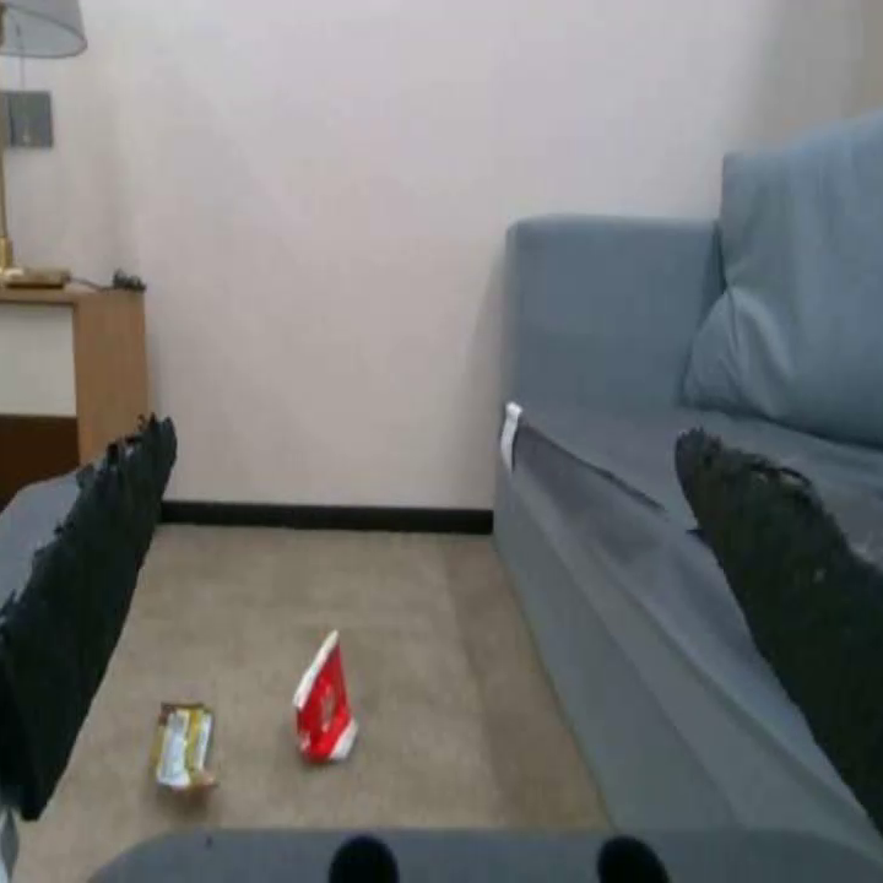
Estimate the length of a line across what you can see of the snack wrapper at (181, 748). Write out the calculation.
True span ≈ 7.0 cm
Opposite edges: (155, 748), (210, 748)
Apparent span = 210 - 155 = 55 px
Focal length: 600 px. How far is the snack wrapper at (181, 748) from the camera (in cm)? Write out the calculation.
Depth = focal length · true span / apparent span = 600 · 7.0 / 55 = 76.4 cm
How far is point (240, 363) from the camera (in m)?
1.435
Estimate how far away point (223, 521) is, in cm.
148.2
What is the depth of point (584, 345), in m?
1.252
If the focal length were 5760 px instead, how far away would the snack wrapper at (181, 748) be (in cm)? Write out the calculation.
Depth = focal length · true span / apparent span = 5760 · 7.0 / 55 = 733.1 cm
